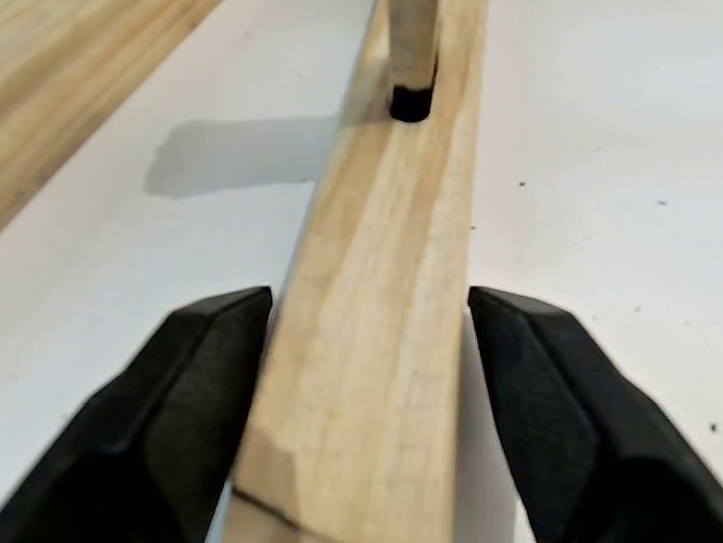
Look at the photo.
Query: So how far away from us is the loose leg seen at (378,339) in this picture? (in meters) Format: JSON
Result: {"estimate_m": 0.080}
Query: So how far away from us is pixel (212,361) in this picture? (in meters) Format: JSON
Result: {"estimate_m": 0.069}
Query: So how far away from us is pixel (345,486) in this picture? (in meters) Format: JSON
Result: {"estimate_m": 0.066}
